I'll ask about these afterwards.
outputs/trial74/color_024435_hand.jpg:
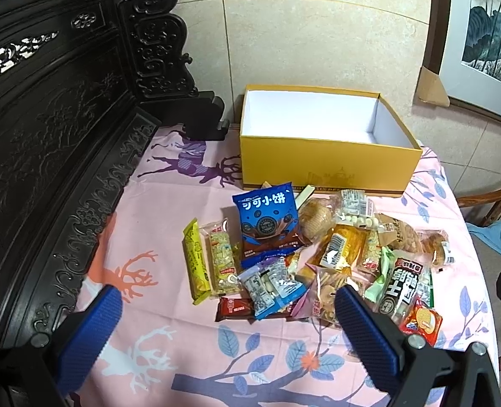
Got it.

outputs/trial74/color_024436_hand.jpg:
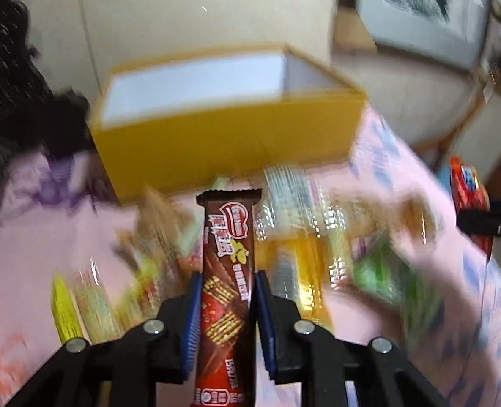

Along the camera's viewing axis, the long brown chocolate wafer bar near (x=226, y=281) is 109mm out.
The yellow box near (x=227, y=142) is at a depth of 270mm.
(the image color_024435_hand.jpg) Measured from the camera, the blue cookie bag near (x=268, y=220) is 367mm away.
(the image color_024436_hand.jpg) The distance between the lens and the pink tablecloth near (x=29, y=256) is 234mm.
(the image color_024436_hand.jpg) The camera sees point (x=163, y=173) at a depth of 273mm.
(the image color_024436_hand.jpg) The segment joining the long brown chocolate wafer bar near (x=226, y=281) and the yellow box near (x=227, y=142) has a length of 189mm.
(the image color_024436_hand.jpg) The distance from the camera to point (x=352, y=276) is 221mm.
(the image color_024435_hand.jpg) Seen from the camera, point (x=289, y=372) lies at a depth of 273mm.
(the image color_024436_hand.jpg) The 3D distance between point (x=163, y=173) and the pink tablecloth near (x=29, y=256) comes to 210mm.
